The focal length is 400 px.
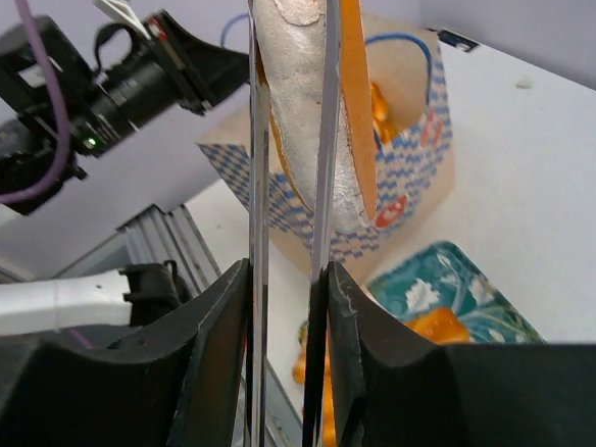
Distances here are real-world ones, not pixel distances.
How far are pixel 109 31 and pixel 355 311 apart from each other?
37.7cm

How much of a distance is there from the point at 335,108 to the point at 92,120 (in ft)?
1.051

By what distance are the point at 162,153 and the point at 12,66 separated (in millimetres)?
470

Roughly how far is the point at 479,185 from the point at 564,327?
247 millimetres

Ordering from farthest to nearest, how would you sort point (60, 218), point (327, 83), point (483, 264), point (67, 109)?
1. point (60, 218)
2. point (483, 264)
3. point (67, 109)
4. point (327, 83)

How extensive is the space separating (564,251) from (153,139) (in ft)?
2.333

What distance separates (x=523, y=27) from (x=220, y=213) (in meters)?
0.666

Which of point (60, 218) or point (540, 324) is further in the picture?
point (60, 218)

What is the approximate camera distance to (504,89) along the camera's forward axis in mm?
731

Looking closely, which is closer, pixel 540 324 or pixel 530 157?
pixel 540 324

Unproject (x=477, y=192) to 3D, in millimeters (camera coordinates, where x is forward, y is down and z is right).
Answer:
(628, -49, 285)

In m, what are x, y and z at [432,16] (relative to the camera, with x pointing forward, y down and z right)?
(0.901, -0.472, 0.307)

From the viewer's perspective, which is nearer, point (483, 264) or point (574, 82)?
point (483, 264)

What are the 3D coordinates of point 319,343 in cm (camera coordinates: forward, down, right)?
(13.2, 4.0, 0.7)

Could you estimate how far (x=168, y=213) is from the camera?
0.872m

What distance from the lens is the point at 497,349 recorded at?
3.3 centimetres

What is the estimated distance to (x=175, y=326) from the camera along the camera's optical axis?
85 millimetres

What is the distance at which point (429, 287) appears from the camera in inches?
22.16

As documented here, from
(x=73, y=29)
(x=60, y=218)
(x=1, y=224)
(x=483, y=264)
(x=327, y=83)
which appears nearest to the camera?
(x=327, y=83)

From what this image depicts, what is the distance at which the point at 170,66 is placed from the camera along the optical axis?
37.6 cm

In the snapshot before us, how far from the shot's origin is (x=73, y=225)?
79.6 cm

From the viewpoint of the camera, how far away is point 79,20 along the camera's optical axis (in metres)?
0.592

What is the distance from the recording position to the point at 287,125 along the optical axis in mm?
144
